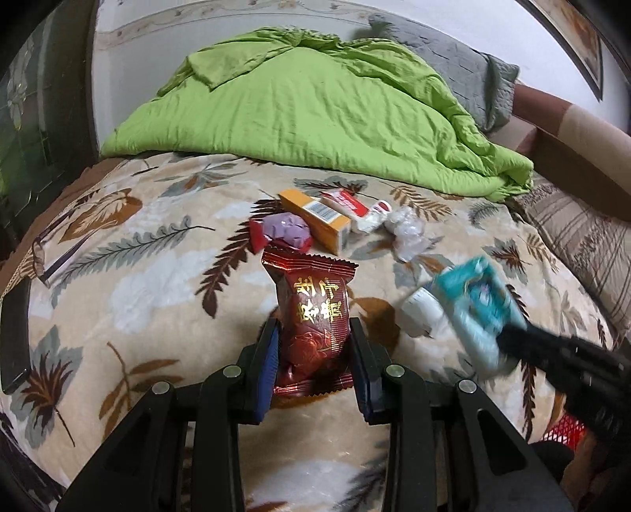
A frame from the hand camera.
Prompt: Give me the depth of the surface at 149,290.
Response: About 0.199 m

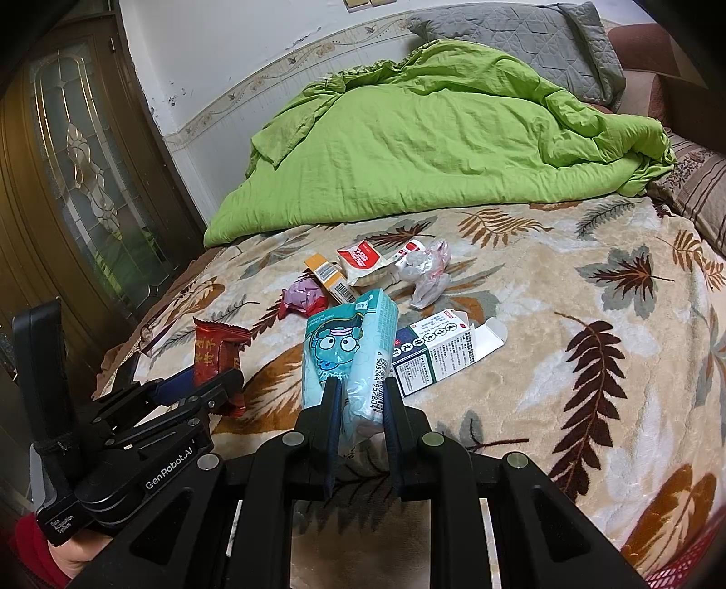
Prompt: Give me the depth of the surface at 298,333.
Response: About 0.327 m

